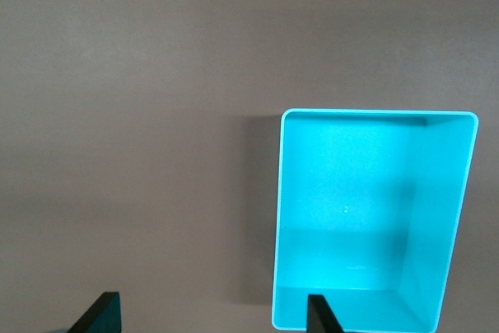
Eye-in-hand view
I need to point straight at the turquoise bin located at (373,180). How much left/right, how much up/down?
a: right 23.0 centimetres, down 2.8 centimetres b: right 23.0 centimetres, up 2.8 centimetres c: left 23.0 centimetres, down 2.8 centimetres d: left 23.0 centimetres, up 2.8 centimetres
b
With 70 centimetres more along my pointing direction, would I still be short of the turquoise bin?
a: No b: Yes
a
